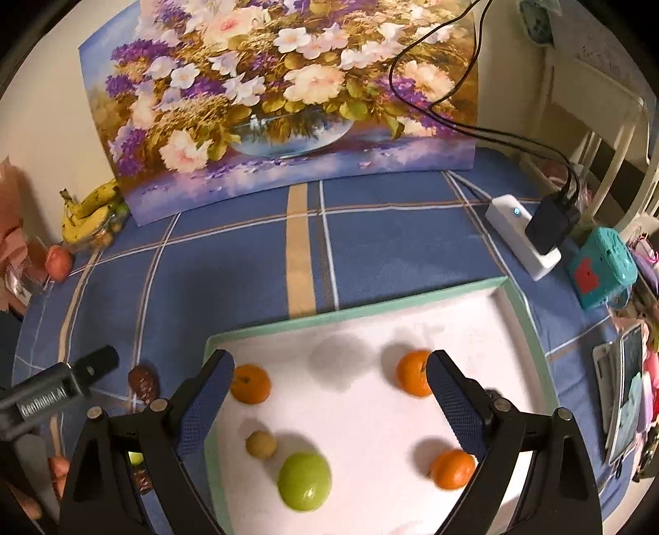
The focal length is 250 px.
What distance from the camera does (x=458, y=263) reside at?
24.8 cm

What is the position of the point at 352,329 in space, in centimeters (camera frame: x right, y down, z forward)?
(2.1, 4.1, 22.0)

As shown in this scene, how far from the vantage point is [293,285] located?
24.9cm

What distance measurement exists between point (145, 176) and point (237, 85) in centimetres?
20.3

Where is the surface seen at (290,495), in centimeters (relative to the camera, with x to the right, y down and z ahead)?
(-2.6, 14.5, 12.5)

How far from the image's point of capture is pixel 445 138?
300 millimetres

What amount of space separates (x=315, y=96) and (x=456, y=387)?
0.334 meters

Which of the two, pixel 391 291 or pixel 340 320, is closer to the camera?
pixel 340 320

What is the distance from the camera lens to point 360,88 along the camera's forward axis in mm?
251

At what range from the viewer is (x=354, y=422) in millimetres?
179

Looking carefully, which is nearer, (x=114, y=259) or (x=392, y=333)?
(x=392, y=333)

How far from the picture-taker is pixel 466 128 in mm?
285

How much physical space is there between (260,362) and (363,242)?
0.162m

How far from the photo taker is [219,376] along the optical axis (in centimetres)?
9.1

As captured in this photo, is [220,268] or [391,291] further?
[220,268]

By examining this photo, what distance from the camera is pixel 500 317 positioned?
209 mm

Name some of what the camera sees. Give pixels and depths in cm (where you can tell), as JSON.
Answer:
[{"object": "small brown fruit", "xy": [260, 445], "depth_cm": 15.7}, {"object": "white tray", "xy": [528, 326], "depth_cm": 17.8}, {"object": "white power strip", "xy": [523, 237], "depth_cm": 22.9}, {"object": "teal box", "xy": [601, 268]}, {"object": "flower painting", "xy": [284, 95], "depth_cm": 25.2}, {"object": "phone", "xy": [624, 387]}]

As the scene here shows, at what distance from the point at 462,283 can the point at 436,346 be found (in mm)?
76
